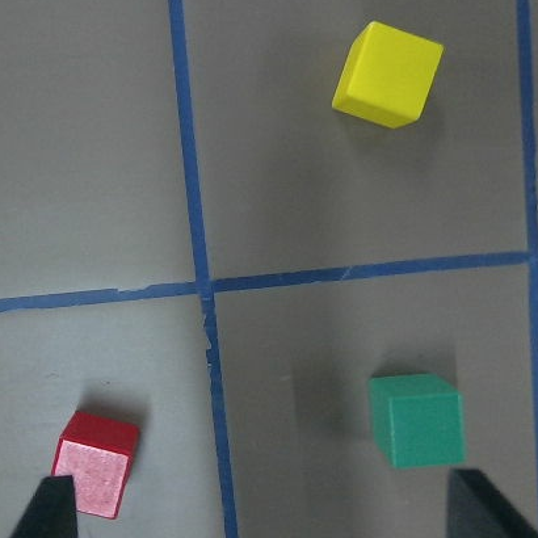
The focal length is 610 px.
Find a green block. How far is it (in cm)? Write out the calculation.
Location: (417, 408)
Endpoints: (414, 374), (421, 466)
Size in the image = √((421 − 414)² + (466 − 374)²) = 92 px
Actual size ≈ 5.9 cm
Depth = focal length × actual size ÷ size in the image = 610 × 5.9 ÷ 92 = 39.1 cm
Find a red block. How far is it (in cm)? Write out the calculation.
Location: (96, 448)
Endpoints: (55, 454), (127, 473)
Size in the image = √((127 − 55)² + (473 − 454)²) = 74 px
Actual size ≈ 4.8 cm
Depth = focal length × actual size ÷ size in the image = 610 × 4.8 ÷ 74 = 39.6 cm
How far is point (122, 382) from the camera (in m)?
0.419
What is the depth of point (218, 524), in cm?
43.7
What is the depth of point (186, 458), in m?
0.429
